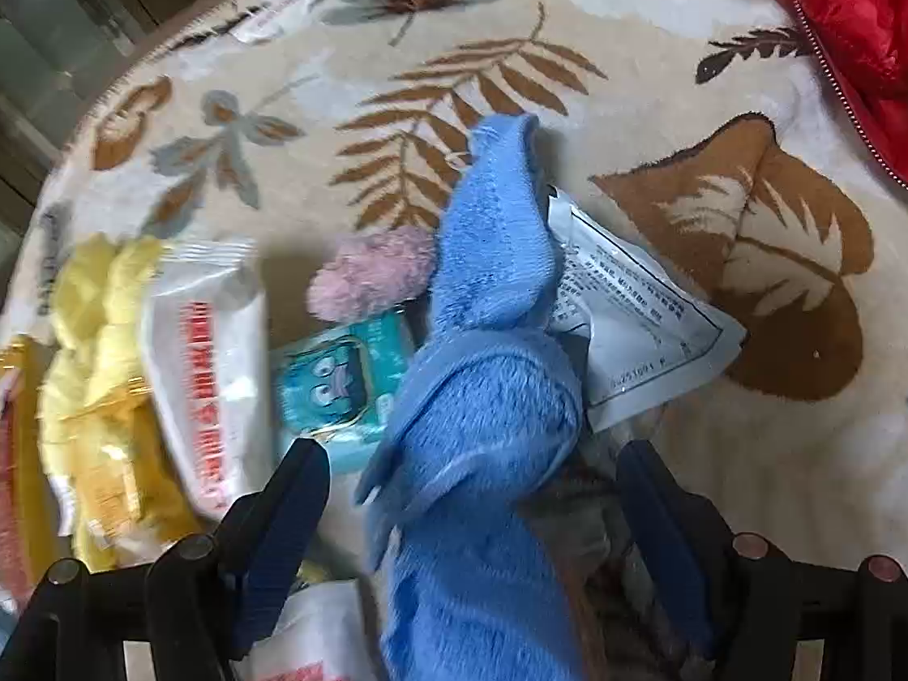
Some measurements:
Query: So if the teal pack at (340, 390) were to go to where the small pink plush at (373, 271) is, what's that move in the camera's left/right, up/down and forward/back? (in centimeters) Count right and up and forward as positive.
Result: (1.3, 4.2, -0.3)
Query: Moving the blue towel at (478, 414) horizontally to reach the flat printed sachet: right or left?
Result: right
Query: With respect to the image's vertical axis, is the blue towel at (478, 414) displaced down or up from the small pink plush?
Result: down
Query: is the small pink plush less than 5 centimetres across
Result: Yes.
